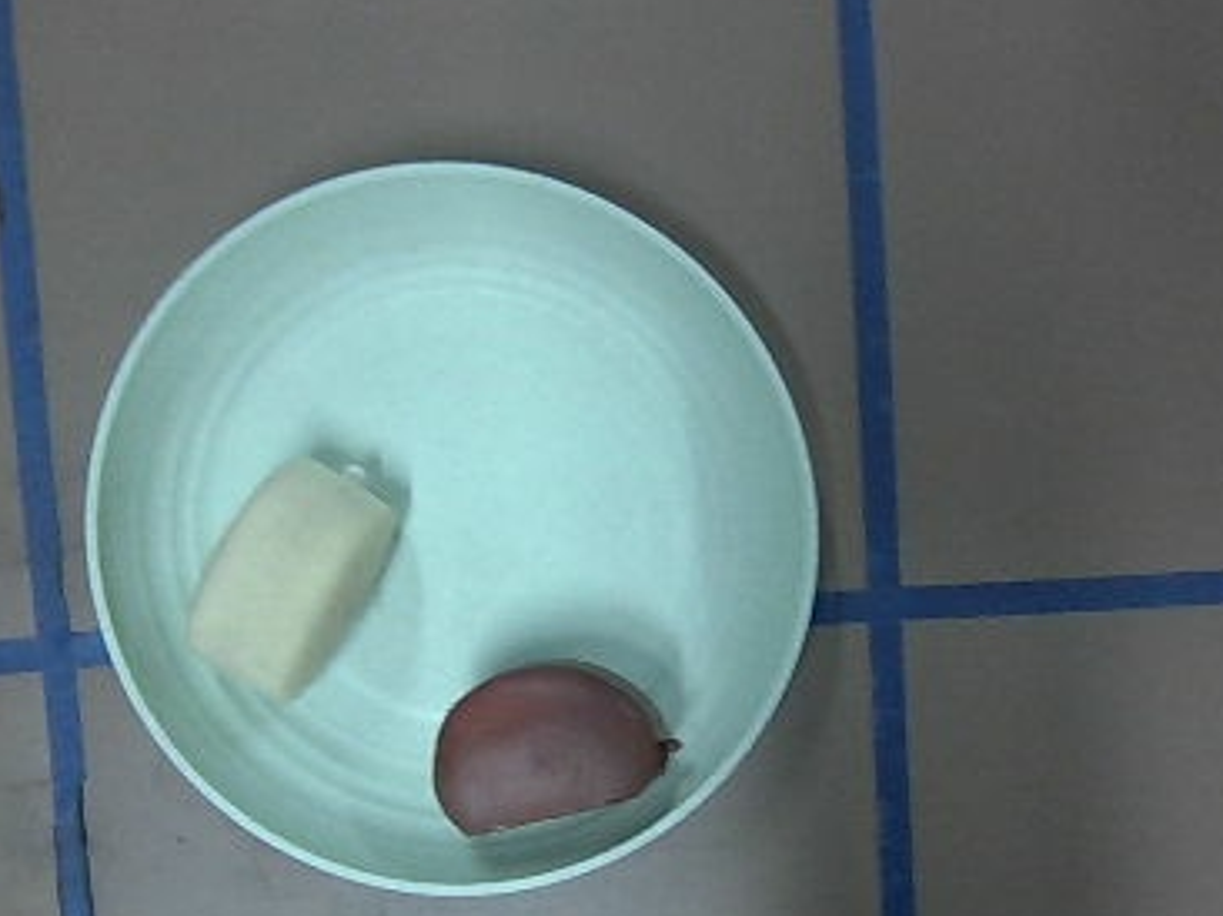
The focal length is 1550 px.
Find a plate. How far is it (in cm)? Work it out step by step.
Location: (479, 335)
Edge pixels: (88, 529), (817, 529)
Size in pixels = 817 - 88 = 729 px
Actual size ~ 20.1 cm
Distance from the camera = focal length * actual size / size in pixels = 1550 * 20.1 / 729 = 42.7 cm
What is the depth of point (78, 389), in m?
0.449
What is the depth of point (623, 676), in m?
0.452
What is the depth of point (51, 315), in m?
0.447
